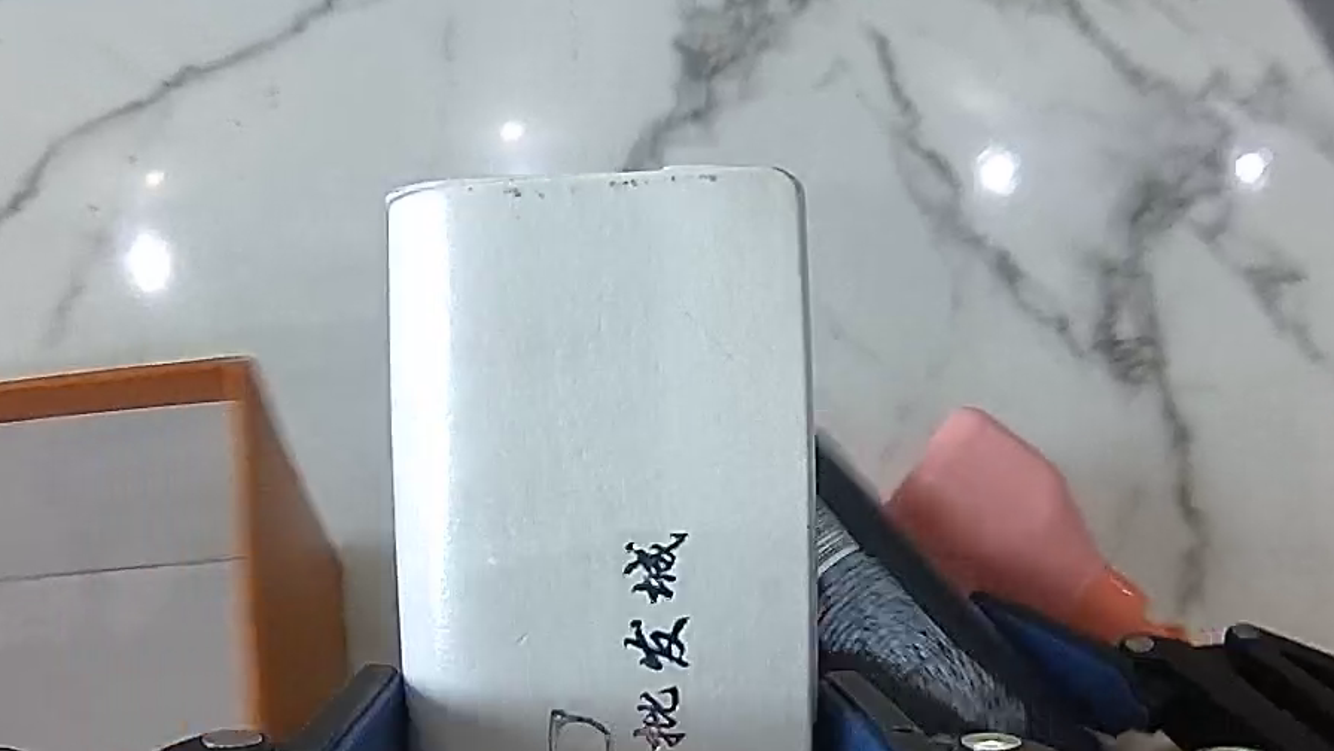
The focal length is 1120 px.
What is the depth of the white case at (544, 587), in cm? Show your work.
True span ≈ 4.9 cm
Edges: (398, 591), (814, 582)
Span in the image = √((814 - 398)² + (591 - 582)²) = 416 px
Distance from the camera = focal length · true span / span in the image = 1120 · 4.9 / 416 = 13.2 cm
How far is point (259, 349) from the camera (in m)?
0.345
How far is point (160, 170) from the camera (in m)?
0.372
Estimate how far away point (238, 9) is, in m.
0.408
